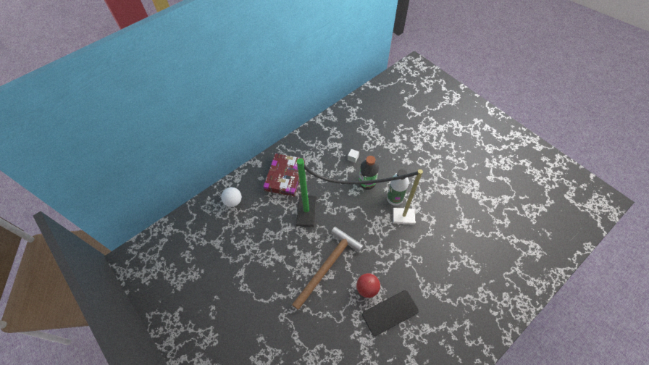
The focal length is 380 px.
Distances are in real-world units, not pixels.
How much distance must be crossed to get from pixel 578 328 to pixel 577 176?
107.2 cm

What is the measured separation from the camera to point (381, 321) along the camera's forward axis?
1117 mm

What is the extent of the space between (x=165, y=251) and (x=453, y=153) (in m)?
1.061

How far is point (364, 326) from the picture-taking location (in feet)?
3.673

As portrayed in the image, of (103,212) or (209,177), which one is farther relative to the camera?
(209,177)

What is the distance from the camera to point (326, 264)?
1190mm

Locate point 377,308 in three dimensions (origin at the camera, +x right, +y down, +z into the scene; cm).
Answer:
(15.7, 37.4, 113.6)

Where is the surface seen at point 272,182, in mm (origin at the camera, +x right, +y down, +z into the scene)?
(-180, -1, 1338)

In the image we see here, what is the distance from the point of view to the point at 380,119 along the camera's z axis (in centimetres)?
151.6

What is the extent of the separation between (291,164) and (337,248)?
0.356 m

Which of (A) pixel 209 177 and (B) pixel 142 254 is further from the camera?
(A) pixel 209 177

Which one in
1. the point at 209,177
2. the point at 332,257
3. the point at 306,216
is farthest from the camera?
the point at 209,177

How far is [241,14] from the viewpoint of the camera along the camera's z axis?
3.794 feet

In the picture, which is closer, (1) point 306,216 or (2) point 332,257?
(2) point 332,257

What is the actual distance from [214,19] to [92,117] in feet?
1.431

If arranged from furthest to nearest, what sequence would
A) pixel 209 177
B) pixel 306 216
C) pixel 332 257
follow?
1. pixel 209 177
2. pixel 306 216
3. pixel 332 257

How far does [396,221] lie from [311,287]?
354mm

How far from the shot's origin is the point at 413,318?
44.44 inches

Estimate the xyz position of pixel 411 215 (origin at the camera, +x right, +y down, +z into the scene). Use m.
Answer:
(0.289, 0.110, 1.283)

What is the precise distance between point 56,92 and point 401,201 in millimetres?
1032

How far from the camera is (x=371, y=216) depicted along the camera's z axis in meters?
1.299

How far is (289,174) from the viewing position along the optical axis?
1.354m

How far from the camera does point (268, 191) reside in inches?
53.29
